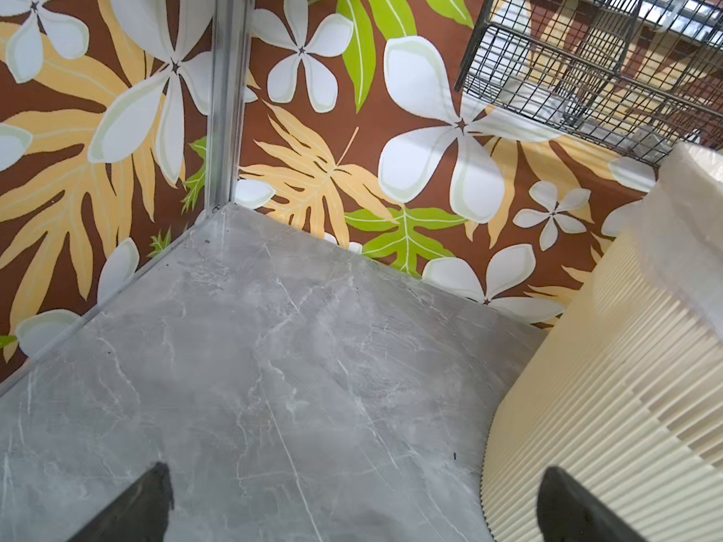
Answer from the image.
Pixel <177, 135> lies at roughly 48.1 cm from the camera.
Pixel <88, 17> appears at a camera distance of 30.5 cm.
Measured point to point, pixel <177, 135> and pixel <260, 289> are 21.4 cm apart.
